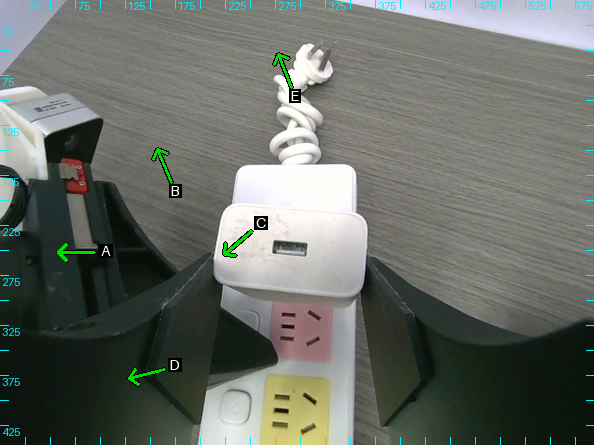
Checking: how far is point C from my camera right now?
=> 130 millimetres
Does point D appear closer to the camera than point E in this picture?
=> yes
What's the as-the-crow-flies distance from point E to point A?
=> 249 millimetres
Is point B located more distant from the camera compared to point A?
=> yes
